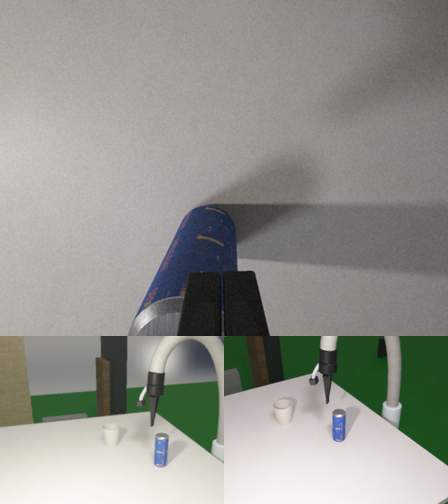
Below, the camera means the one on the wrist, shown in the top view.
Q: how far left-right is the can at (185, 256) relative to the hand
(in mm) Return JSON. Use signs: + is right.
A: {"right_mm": -20}
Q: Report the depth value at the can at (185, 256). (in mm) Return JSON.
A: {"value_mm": 149}
